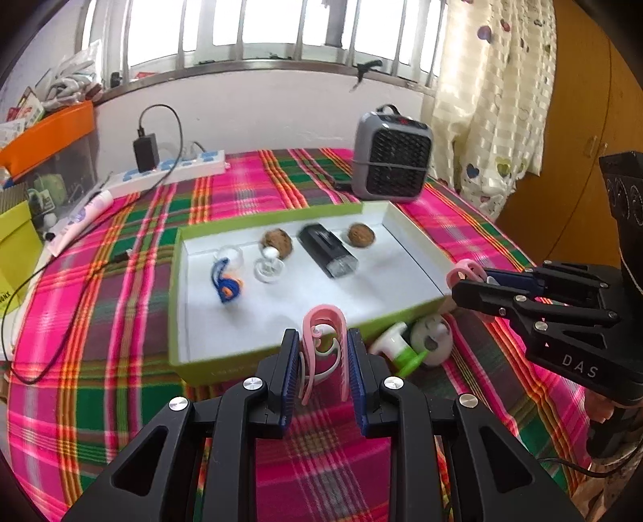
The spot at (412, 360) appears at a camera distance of 15 cm.
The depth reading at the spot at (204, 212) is 29 cm.
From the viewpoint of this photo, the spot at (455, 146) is 64 cm away.
